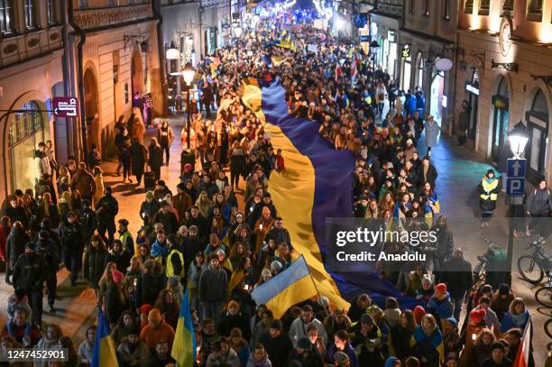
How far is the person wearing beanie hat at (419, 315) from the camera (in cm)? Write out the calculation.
Edge pixels: (419, 305), (419, 324)
Real size ≈ 27.0 cm
Size in the image = 324 - 305 = 19 px
Focal length ≈ 840 px
Depth = focal length · real size / size in the image = 840 · 27.0 / 19 = 1193.7 cm
